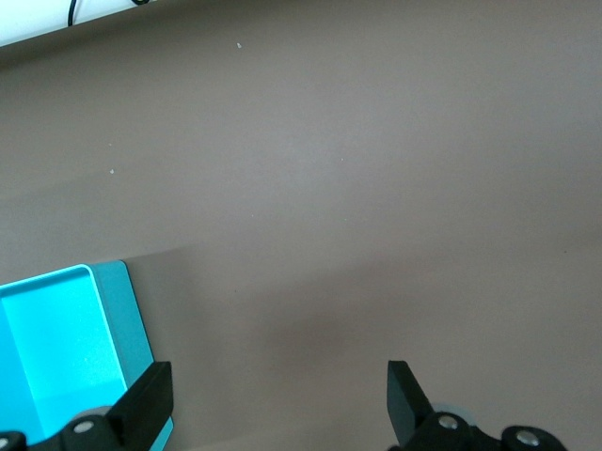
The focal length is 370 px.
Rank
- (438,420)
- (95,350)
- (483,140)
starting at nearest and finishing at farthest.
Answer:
1. (438,420)
2. (483,140)
3. (95,350)

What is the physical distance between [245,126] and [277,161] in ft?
0.242

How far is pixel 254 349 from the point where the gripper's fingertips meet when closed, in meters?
0.464

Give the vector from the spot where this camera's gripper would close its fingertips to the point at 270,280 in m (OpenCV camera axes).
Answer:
(-0.044, 0.020, 0.427)

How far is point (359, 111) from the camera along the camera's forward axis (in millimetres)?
561

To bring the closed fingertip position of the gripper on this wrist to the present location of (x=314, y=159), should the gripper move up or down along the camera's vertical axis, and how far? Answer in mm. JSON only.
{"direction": "up", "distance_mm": 172}

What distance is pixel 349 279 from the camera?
58.5cm

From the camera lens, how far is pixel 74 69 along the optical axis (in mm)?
575

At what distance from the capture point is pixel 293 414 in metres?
0.610

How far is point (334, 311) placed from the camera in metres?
0.590

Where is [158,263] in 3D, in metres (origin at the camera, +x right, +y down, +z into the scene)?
(-0.239, 0.056, 0.597)

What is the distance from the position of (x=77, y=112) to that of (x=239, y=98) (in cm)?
26.4

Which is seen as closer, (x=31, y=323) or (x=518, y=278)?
(x=518, y=278)

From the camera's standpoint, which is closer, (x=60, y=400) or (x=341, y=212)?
(x=341, y=212)

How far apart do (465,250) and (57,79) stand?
27.68 inches

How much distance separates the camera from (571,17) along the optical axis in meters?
0.534

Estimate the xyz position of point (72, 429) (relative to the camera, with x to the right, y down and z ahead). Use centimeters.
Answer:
(-6.5, 5.6, 10.1)

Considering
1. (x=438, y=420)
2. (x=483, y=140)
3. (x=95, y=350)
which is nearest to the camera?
(x=438, y=420)

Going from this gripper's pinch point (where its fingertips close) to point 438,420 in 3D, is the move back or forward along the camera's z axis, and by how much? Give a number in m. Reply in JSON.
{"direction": "back", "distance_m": 0.059}

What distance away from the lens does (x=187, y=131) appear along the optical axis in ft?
1.888

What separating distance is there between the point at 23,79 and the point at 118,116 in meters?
0.166

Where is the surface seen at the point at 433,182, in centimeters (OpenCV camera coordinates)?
(20.1, -7.3, 56.5)

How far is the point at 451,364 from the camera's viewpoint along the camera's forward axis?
0.589m

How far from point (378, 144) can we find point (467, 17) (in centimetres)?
22.8

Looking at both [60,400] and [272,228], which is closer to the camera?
[272,228]

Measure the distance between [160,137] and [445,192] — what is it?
0.457 m

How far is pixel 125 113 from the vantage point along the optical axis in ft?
1.895
